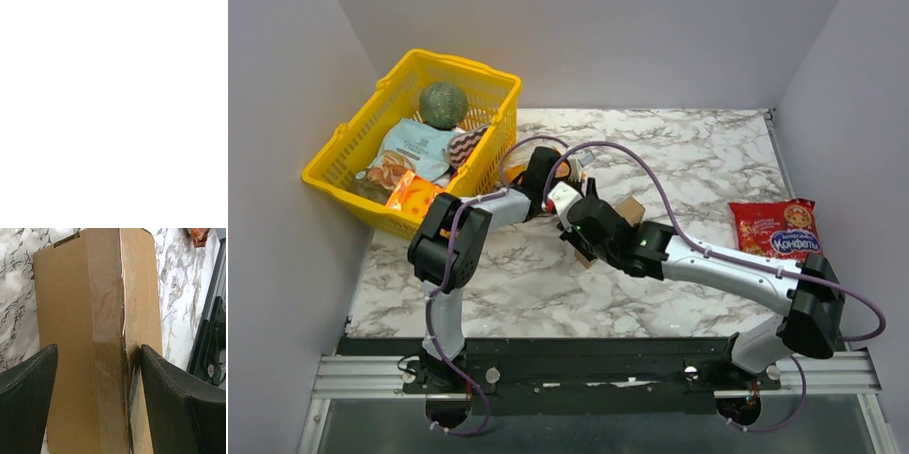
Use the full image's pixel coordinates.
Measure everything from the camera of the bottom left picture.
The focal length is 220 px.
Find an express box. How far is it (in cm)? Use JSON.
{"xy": [89, 325], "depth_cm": 15.0}
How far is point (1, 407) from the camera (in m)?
0.071
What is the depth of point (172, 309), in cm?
37.8
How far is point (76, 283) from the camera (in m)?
0.158
